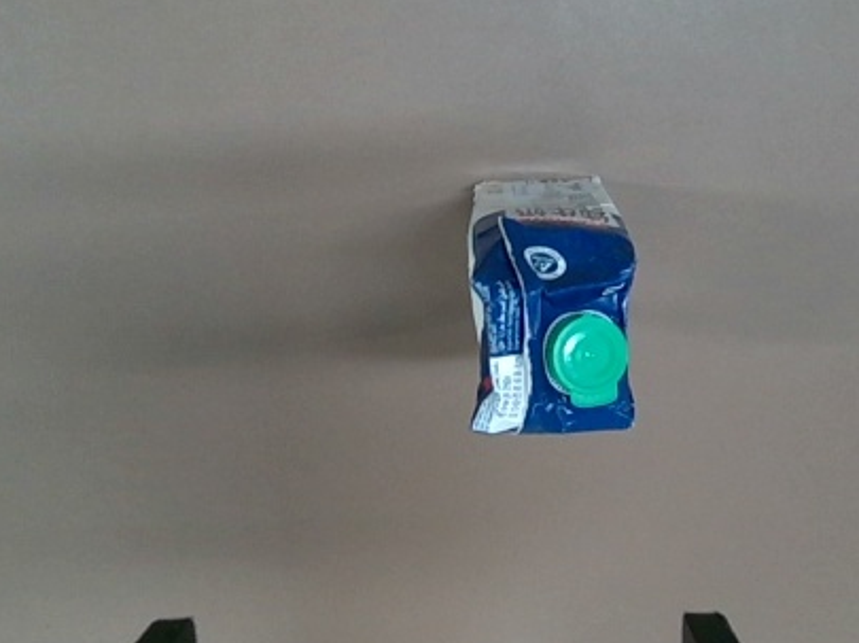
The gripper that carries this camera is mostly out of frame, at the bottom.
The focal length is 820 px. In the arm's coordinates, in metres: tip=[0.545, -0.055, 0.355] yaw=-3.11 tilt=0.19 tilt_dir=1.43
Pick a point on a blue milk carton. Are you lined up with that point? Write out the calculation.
Blue milk carton: at (548, 242)
Going straight down, the gripper lands at: (475, 356)
Error right in the image ≈ 0.029 m
Error up in the image ≈ 0.041 m
Image right, in the arm's axes = (cos(yaw), sin(yaw)) = (cos(-3.11), sin(-3.11)) = (-1.000, -0.032)
Image up, in the arm's axes = (-sin(yaw), cos(yaw)) = (0.032, -1.000)
Move = error right × image right + error up × image up = 0.029 × (-1.000, -0.032) + 0.041 × (0.032, -1.000) = (-0.028, -0.042) m
Goal = tip + move = (0.545, -0.055) + (-0.028, -0.042) = (0.517, -0.097) m
Distance to move = √((-0.028)² + (-0.042)²) = 0.050 m
Lined up (within 0.02 m)? 0.050 ≥ 0.02, so no
